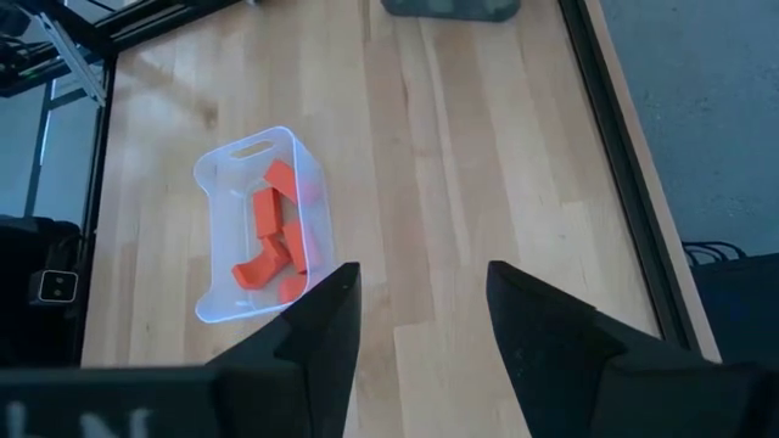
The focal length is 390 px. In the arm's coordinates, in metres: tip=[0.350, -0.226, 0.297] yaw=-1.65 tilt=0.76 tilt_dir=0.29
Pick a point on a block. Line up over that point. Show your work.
Block: at (265, 201)
Where the gripper would land: (500, 335)
Error right in the image ≈ -0.267 m
Error up in the image ≈ 0.164 m
Image right, in the arm's axes = (cos(yaw), sin(yaw)) = (cos(-1.65), sin(-1.65)) = (-0.079, -0.997)
Image up, in the arm's axes = (-sin(yaw), cos(yaw)) = (0.997, -0.079)
Move = error right * image right + error up * image up = -0.267 * (-0.079, -0.997) + 0.164 * (0.997, -0.079) = (0.185, 0.253) m
Goal = tip + move = (0.350, -0.226) + (0.185, 0.253) = (0.535, 0.027) m
Distance to move = sqrt(0.185^2 + 0.253^2) = 0.313 m
Lined up before the move (within 0.02 m)? 0.313 >= 0.02, so no
